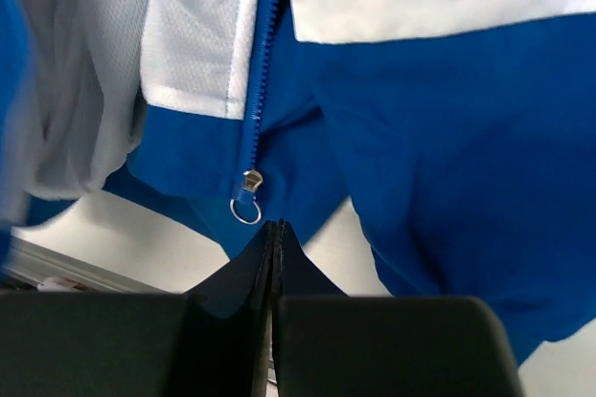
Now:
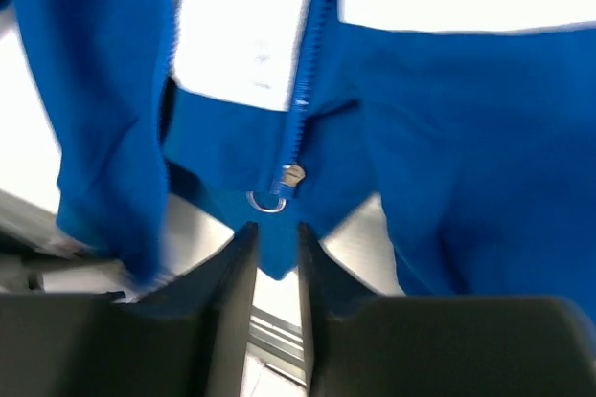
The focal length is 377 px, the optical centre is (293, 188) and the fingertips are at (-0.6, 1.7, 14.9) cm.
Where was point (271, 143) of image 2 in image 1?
[230, 151]
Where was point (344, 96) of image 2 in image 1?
[306, 104]
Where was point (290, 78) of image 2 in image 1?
[243, 89]
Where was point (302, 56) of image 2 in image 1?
[253, 69]
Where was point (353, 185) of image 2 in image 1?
[326, 189]
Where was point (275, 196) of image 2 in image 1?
[250, 206]
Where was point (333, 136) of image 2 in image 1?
[302, 144]
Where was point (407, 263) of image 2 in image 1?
[386, 261]
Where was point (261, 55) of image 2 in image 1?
[214, 69]
